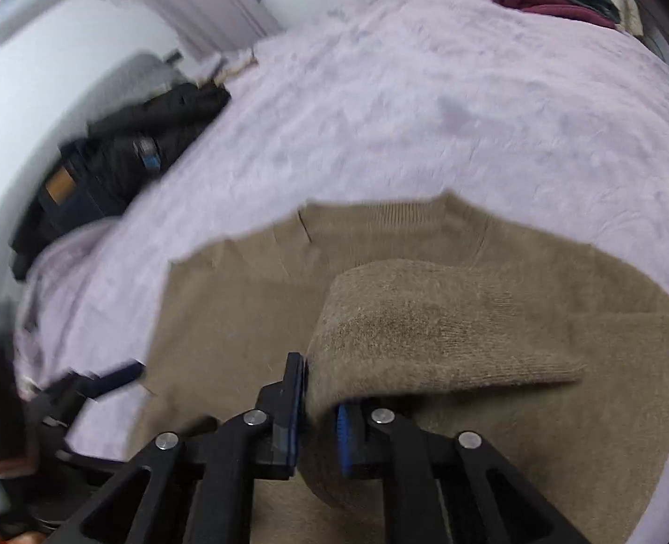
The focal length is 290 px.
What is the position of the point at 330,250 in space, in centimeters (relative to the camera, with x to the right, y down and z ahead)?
(-0.3, -1.7, 22.1)

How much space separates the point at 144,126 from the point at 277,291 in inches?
23.69

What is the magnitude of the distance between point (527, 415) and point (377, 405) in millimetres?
87

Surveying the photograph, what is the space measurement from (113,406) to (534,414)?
1.504 feet

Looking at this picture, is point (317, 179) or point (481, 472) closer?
point (481, 472)

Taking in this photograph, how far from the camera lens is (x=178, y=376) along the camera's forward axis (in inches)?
9.16

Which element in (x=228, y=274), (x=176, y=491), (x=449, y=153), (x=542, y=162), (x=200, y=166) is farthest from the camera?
(x=200, y=166)

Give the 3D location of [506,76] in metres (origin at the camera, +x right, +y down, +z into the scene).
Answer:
(0.194, -0.219, 0.221)

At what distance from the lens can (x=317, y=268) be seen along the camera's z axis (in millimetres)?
218

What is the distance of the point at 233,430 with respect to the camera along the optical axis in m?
0.067

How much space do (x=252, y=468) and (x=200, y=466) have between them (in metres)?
0.014

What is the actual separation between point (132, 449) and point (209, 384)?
0.531 feet

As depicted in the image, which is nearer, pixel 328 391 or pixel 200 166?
pixel 328 391

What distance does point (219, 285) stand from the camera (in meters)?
0.270

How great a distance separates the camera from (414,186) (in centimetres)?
21.5

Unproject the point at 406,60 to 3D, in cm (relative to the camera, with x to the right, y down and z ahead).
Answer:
(11.2, -31.3, 33.1)

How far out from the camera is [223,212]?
0.342 meters

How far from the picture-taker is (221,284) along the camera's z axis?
0.269 meters

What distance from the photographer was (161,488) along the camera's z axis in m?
0.042

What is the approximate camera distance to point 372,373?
8.7cm

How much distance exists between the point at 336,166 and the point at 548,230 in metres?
0.202

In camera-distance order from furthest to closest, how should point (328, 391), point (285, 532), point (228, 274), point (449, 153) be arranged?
point (228, 274) > point (449, 153) > point (285, 532) > point (328, 391)

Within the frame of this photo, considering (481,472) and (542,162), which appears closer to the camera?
(481,472)
